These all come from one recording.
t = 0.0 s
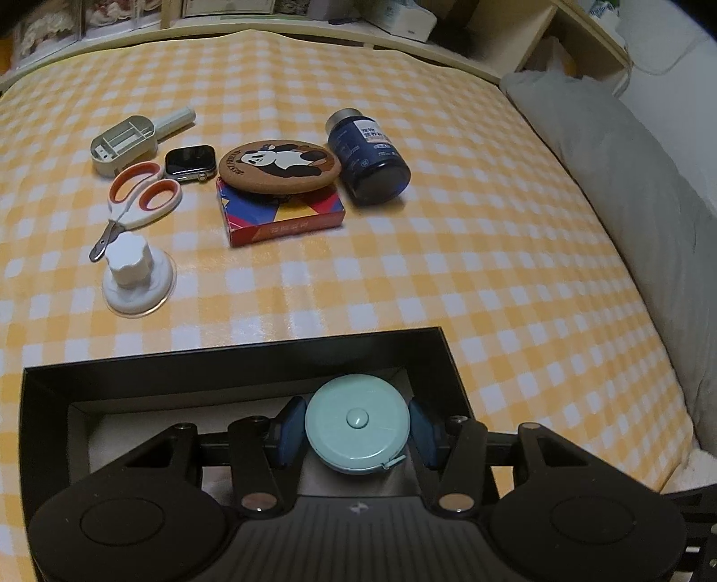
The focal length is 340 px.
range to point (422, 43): 0.499 metres
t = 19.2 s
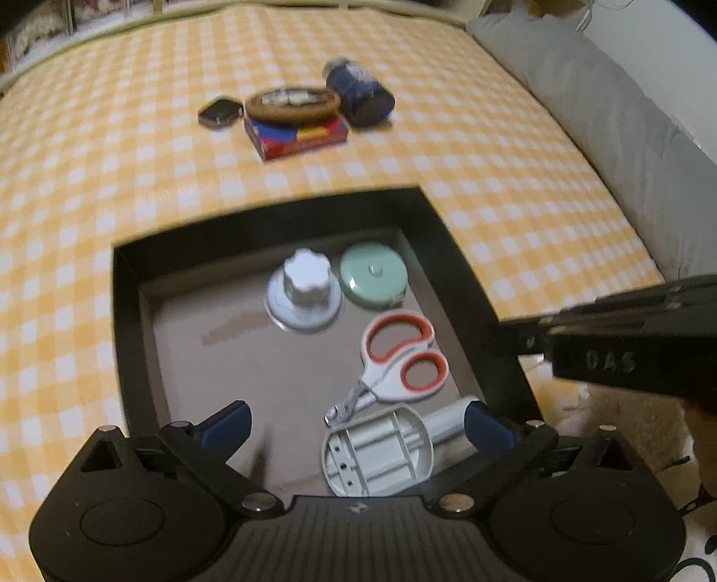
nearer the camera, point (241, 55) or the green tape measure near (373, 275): the green tape measure near (373, 275)
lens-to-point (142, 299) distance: 0.182 metres
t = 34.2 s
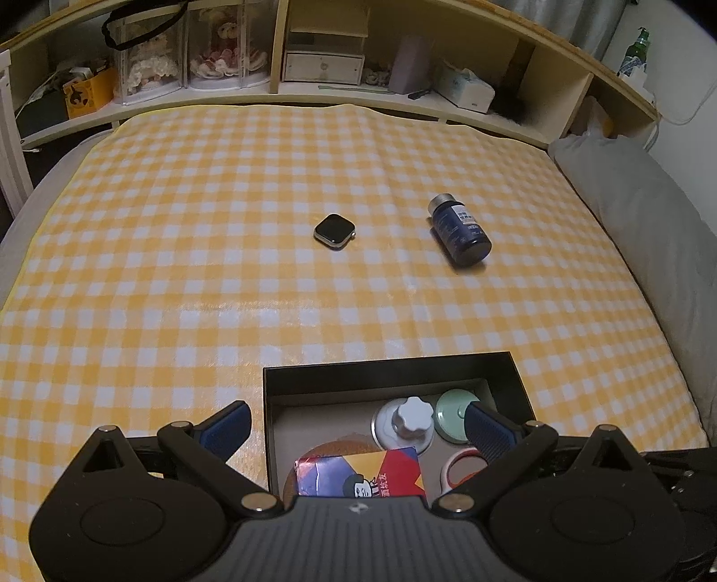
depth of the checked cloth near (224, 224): 0.354 metres
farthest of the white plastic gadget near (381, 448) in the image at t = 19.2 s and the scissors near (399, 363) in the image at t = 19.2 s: the scissors
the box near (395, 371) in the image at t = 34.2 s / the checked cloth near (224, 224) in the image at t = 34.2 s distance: 0.260 metres
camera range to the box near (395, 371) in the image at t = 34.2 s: 0.248 metres
